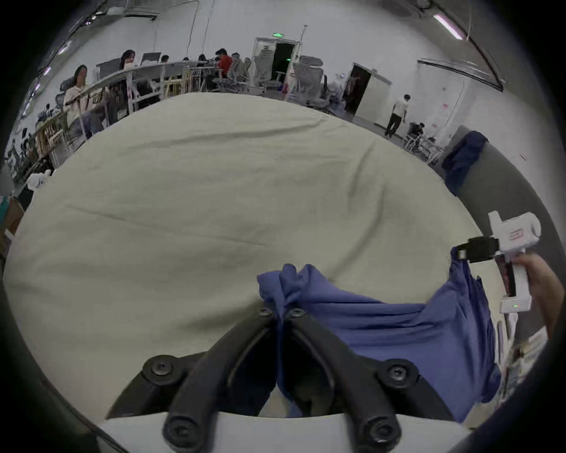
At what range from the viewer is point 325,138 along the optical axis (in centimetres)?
47.0

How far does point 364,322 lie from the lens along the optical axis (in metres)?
0.123

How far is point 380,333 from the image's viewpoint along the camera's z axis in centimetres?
11.8

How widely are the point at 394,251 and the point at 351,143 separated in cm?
45.2

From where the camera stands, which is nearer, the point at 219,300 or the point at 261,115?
the point at 219,300

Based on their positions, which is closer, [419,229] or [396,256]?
[396,256]

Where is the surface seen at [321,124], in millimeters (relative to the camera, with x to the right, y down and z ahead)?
(157, -419, 592)

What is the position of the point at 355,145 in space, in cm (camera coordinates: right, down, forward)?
(25.6, -29.1, 51.7)

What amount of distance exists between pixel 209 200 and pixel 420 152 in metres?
7.345

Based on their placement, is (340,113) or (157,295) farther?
(340,113)

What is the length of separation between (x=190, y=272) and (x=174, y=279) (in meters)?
0.018

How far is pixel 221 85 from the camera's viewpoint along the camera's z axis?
9.872 feet

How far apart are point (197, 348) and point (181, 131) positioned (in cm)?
44.9

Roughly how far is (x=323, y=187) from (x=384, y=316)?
220mm

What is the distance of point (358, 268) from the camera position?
19.4cm

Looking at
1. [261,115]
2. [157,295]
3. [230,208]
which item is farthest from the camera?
[261,115]

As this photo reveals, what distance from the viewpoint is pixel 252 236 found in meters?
0.186

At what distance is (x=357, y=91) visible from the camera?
4648 mm

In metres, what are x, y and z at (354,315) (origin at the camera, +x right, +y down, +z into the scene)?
(0.062, 0.075, 0.124)

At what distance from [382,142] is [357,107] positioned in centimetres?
657.0

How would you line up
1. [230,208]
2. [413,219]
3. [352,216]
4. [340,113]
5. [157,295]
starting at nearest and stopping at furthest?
1. [157,295]
2. [230,208]
3. [352,216]
4. [413,219]
5. [340,113]

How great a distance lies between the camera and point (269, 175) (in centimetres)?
26.8

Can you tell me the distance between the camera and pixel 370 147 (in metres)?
0.570
